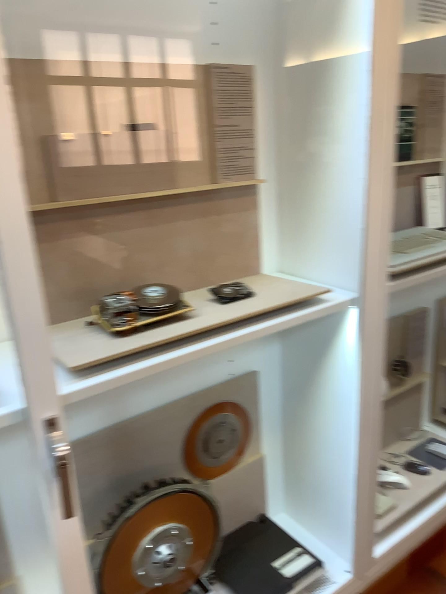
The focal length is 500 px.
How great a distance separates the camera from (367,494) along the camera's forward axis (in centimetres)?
156

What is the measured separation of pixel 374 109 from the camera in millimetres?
1207

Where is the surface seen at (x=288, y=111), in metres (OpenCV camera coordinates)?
(0.19, -0.52, 1.45)

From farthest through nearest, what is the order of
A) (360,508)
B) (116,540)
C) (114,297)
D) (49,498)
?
(360,508) → (116,540) → (114,297) → (49,498)

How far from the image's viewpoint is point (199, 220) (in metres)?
1.40

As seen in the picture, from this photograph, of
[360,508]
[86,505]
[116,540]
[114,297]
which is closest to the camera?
[114,297]

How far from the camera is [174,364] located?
109 centimetres

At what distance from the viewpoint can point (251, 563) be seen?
1.59 meters

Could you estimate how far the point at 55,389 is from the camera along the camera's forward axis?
936 millimetres

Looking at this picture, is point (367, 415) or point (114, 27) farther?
point (367, 415)

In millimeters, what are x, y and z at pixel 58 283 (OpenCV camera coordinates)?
(-395, -18, 1192)

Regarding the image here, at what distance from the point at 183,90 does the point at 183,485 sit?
3.63ft

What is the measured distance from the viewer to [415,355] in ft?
6.86

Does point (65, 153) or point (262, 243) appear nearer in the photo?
point (65, 153)

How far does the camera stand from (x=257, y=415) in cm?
172

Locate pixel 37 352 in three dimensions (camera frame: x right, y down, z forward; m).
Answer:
(-0.32, 0.11, 0.86)

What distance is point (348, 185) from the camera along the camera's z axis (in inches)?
51.7

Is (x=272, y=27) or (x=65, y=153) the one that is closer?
(x=65, y=153)

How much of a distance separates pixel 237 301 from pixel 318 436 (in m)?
0.66

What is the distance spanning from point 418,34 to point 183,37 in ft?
3.33

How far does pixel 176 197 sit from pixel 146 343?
1.55 feet

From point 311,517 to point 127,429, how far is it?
78 cm

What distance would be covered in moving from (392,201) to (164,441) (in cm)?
119
